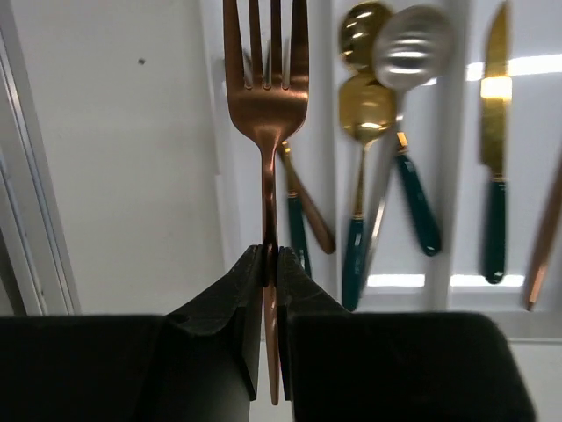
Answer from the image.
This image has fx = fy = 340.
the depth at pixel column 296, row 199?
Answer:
About 10.4in.
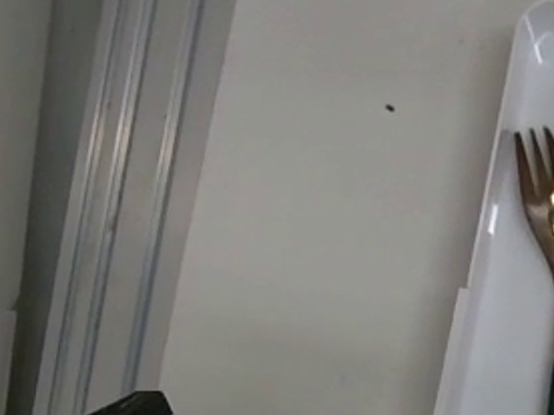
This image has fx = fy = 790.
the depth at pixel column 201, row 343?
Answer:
About 16.9in.
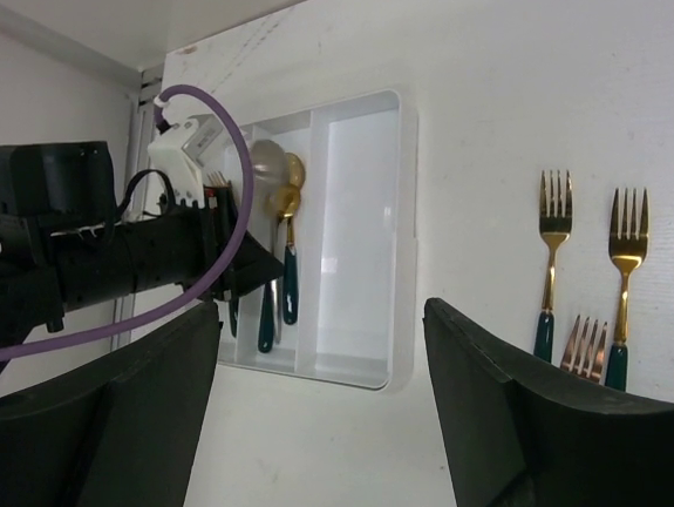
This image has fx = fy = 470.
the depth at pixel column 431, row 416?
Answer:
About 15.5in.
